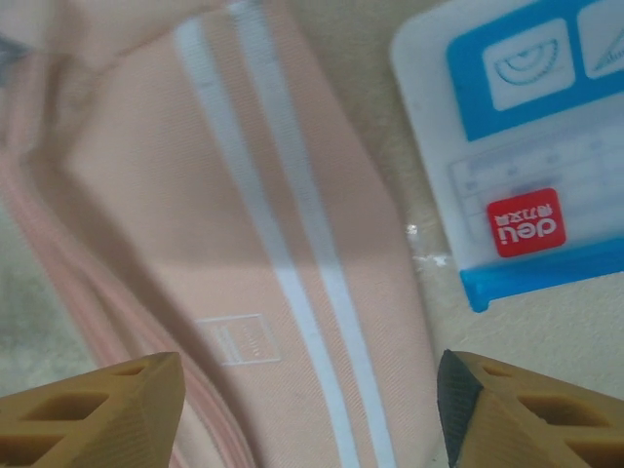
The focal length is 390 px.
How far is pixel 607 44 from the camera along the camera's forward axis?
8.7cm

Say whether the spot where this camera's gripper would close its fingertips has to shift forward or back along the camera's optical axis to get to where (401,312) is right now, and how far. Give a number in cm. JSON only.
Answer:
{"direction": "forward", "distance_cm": 3.8}

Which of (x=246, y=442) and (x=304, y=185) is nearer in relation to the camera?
(x=304, y=185)

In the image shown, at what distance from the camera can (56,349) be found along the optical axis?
174 mm

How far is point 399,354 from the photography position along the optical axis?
0.140 m

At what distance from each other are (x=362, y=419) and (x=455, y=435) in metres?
0.071

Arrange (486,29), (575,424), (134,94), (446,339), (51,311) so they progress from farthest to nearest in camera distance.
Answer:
(51,311) > (446,339) > (134,94) > (486,29) > (575,424)

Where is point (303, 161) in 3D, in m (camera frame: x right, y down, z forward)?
(-0.002, -0.021, 0.114)

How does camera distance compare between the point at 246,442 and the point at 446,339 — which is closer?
the point at 446,339

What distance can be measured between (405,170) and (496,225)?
0.031 metres

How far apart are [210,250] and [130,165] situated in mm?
37

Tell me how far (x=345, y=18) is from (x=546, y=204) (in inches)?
2.86

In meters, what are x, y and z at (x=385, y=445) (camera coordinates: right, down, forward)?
(0.029, 0.082, 0.147)

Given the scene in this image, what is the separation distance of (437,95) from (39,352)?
0.199 meters

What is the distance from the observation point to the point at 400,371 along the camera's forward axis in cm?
14.3

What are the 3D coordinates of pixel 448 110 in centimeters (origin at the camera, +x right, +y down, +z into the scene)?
(3.6, -3.1, 9.9)

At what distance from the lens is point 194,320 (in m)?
0.143

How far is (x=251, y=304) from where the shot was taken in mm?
138

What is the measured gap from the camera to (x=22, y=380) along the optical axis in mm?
189

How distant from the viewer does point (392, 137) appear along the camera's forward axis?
107 millimetres

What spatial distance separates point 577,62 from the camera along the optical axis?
0.292 ft

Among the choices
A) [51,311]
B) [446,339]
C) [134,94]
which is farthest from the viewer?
[51,311]

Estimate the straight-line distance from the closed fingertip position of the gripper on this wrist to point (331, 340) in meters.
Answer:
0.044

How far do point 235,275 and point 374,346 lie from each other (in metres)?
0.056

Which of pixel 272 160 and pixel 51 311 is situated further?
pixel 51 311

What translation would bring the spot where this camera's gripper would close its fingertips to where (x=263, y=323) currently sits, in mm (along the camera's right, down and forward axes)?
(-18, 0, 46)

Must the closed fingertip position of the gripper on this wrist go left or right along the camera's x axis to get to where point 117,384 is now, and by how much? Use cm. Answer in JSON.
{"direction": "left", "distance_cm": 3.8}
